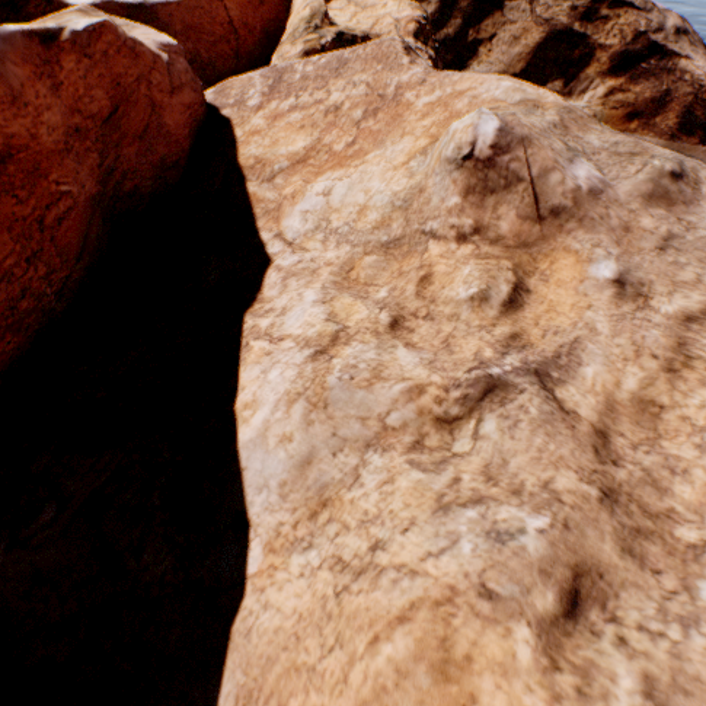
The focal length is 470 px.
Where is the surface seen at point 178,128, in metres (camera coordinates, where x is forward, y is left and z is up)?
(18.38, 6.91, 8.92)

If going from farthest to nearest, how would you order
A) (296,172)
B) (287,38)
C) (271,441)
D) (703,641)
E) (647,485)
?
(287,38), (296,172), (271,441), (647,485), (703,641)

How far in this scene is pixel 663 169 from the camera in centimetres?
1263

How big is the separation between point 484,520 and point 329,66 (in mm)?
19301

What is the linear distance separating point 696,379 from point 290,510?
896 cm

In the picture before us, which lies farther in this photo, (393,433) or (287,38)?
(287,38)

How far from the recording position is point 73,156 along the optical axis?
12345mm

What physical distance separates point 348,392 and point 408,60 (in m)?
14.9

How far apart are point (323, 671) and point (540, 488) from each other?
459cm

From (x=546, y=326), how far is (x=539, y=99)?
29.3 feet

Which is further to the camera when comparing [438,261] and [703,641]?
[438,261]

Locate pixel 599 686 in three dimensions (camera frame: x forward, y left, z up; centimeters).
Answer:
(623, -326, -440)

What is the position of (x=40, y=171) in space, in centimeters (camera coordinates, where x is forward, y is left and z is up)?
(1114, 744, 435)

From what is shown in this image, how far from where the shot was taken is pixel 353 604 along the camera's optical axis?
748 cm

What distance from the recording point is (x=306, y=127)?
18.4 meters

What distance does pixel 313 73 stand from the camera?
19.7 metres

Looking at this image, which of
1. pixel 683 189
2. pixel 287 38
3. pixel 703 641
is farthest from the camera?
pixel 287 38

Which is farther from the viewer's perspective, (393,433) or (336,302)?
(336,302)

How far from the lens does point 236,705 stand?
25.0 ft

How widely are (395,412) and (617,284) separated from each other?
6.50 meters

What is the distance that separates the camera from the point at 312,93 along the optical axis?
62.9 ft

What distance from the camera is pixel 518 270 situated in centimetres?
1203

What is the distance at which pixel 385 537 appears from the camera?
815 centimetres
